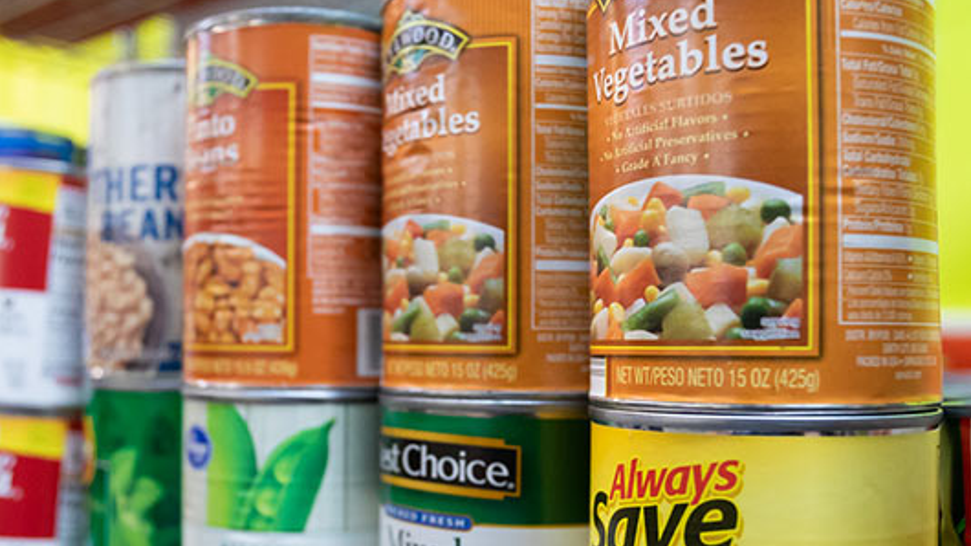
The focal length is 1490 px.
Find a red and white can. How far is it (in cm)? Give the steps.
Pixel: (13, 286)
Endpoints: (8, 405), (21, 160)
Size in the image = √((21 − 8)² + (405 − 160)²) = 245 px
Actual size ≈ 8.7 cm
Depth = focal length × actual size / size in the image = 1490 × 8.7 / 245 = 52.9 cm
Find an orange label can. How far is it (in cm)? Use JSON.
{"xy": [484, 180], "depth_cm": 39.5}
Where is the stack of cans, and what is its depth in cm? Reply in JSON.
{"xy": [482, 396], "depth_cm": 39.4}
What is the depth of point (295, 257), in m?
0.437
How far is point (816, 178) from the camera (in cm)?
33.3
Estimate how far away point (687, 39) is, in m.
0.338
